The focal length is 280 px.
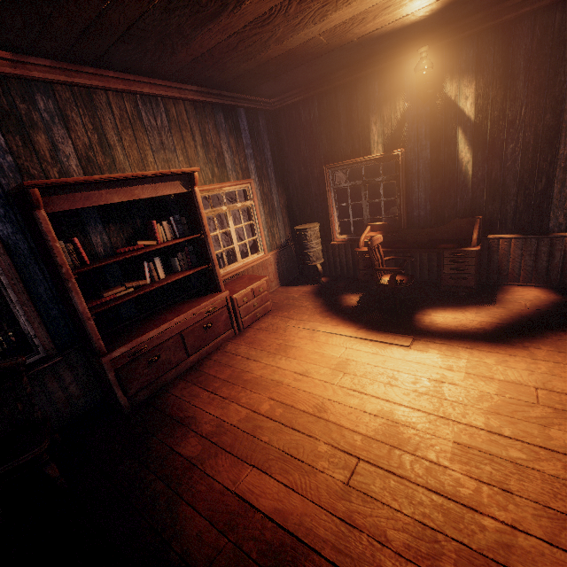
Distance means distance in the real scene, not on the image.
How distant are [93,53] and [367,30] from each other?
336cm

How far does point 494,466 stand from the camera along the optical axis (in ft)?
7.04

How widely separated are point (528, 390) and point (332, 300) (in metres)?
3.15

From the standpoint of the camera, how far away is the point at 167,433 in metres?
3.02

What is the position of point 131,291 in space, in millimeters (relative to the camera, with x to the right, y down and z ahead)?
(-2003, 99, 3738)

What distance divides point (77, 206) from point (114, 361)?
1.77 meters

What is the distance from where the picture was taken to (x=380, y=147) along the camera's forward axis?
5211 millimetres

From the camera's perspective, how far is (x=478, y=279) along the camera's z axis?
5.04 meters

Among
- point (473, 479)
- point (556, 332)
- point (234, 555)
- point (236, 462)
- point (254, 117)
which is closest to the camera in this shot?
point (234, 555)

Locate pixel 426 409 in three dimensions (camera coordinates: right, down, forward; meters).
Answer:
(1.38, 1.22, 2.73)

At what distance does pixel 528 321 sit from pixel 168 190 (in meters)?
5.14

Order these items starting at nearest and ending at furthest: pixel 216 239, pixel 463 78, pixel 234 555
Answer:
pixel 234 555
pixel 463 78
pixel 216 239

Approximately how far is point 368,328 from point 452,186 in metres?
2.84

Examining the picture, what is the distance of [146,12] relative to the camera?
2.63m

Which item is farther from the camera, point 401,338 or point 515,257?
point 515,257

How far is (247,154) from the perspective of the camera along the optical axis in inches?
223

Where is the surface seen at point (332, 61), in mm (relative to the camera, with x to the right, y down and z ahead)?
(792, -3575, 4566)

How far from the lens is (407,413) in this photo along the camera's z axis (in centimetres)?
273

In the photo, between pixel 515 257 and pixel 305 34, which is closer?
pixel 305 34

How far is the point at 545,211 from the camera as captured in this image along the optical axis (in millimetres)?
4242

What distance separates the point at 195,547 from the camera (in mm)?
1982

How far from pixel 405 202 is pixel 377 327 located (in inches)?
99.1

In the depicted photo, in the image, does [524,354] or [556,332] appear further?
[556,332]
